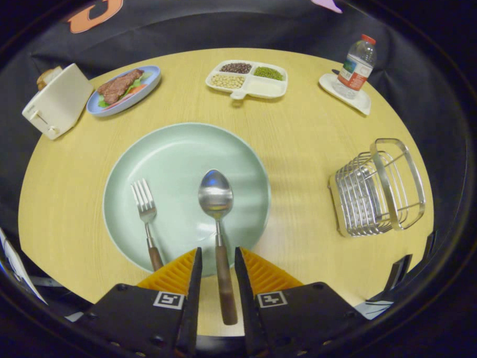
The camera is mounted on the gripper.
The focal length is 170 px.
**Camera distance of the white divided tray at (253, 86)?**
27.1 centimeters

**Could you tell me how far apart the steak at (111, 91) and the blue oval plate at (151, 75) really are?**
11.1 centimeters

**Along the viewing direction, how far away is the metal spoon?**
18.6 centimeters

